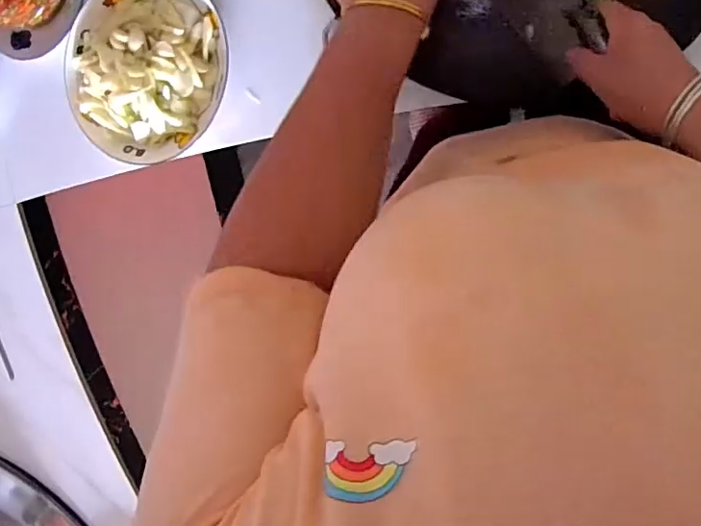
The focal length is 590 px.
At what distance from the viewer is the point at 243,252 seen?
34.8 centimetres

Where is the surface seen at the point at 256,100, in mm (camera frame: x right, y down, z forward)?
(-98, -165, 580)

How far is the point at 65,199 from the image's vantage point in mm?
756

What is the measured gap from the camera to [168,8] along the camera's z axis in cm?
53.1

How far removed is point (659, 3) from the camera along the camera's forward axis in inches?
16.04

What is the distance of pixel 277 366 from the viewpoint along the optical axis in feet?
0.907

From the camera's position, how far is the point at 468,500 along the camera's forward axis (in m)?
0.168

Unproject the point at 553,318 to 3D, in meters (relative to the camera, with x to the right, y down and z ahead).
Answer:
(0.070, 0.019, 0.196)

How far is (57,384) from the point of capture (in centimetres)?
80.0

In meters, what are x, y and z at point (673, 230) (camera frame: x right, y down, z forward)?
(0.131, -0.014, 0.214)

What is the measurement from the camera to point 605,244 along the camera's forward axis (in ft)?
0.702

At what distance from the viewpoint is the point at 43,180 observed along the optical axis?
711 mm
